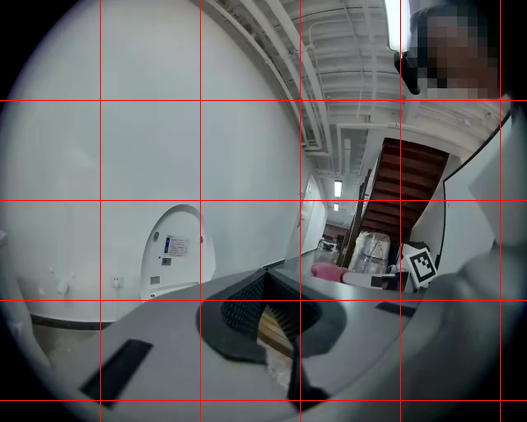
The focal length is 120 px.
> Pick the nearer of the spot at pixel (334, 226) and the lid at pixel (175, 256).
The lid at pixel (175, 256)
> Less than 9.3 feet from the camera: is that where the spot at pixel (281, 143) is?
Yes
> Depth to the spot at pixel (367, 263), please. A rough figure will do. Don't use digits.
Five feet
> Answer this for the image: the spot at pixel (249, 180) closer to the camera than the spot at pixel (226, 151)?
No
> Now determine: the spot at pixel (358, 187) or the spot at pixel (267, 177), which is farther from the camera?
The spot at pixel (358, 187)
